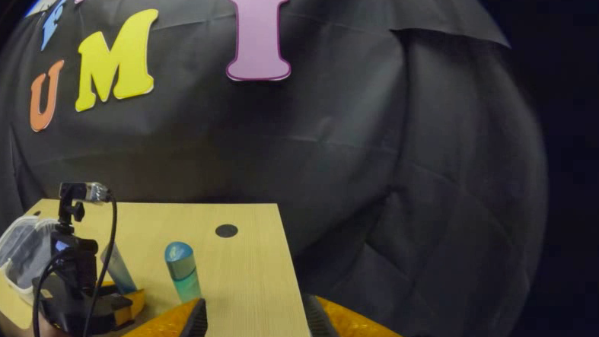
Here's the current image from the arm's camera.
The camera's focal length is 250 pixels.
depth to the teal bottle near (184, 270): 244 mm
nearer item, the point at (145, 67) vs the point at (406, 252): the point at (145, 67)
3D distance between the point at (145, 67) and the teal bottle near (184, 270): 605 mm
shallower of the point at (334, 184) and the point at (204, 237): the point at (204, 237)
